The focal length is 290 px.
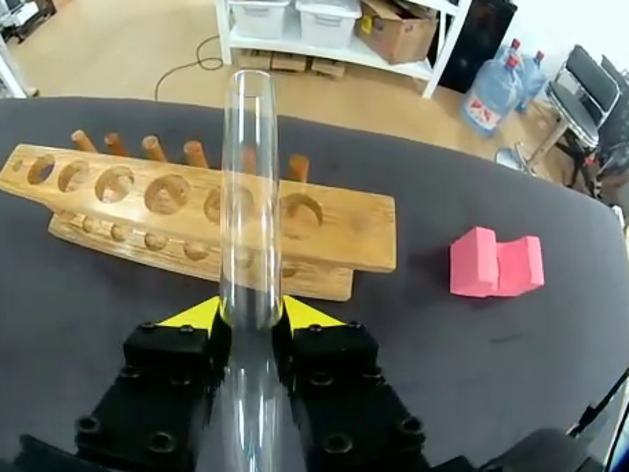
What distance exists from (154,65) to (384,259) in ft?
5.98

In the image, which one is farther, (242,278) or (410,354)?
(410,354)

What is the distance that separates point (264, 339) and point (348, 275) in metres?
0.10

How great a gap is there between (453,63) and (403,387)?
5.644 ft

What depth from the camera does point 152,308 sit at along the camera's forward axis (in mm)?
174

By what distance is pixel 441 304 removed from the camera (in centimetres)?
21.0

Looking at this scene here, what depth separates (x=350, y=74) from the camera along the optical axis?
1.41 m

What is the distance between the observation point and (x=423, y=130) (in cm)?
132.8

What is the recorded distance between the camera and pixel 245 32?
117.0cm

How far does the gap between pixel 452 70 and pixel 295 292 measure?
1.74 meters

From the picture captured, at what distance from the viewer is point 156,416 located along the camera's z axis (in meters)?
0.05

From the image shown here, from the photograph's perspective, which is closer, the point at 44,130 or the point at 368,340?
the point at 368,340

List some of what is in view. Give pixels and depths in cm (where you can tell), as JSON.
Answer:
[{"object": "pink block", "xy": [497, 262]}, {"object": "wooden rack", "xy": [101, 194], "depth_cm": 11.6}, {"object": "clear glass test tube", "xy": [248, 191]}]

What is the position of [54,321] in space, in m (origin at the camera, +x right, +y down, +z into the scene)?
(-0.192, 0.078, 0.151)

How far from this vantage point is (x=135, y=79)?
49.43 inches

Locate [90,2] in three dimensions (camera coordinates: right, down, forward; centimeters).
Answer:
(-231.6, -248.6, 162.4)

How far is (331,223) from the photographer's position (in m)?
0.12

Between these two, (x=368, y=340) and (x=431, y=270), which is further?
(x=431, y=270)
